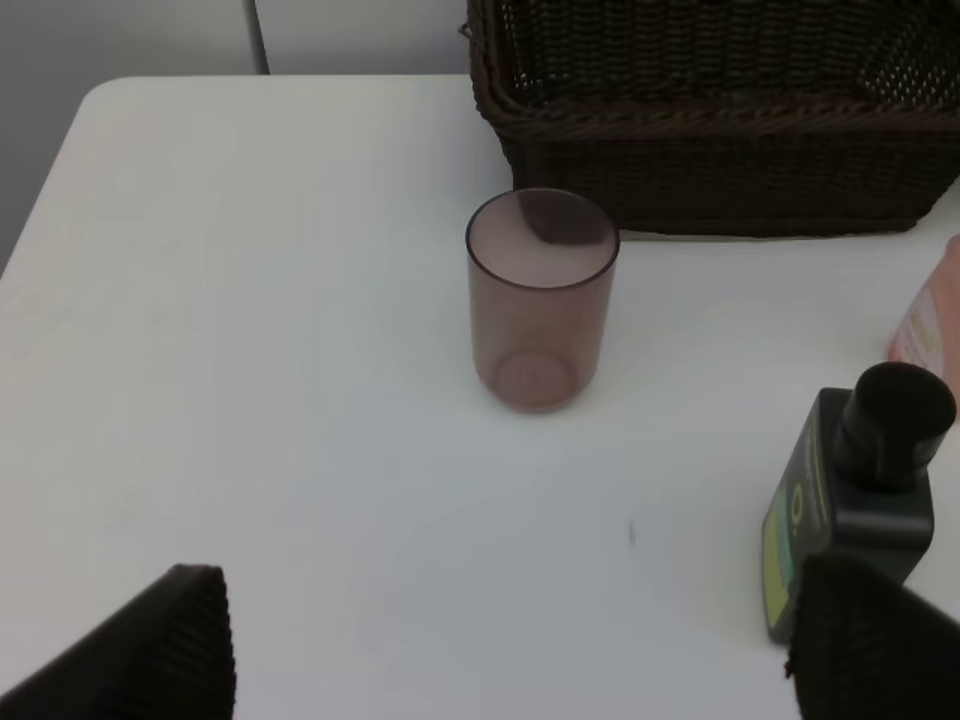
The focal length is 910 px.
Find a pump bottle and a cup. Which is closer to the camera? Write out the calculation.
Pump bottle: pixel (863, 497), depth: about 31.0 cm
Cup: pixel (540, 297), depth: about 39.3 cm
Depths: 31.0 < 39.3
Answer: pump bottle
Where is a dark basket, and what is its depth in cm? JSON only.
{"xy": [720, 122], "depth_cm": 45.8}
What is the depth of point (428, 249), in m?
0.541
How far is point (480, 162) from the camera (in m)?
0.591
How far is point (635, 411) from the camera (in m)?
0.465
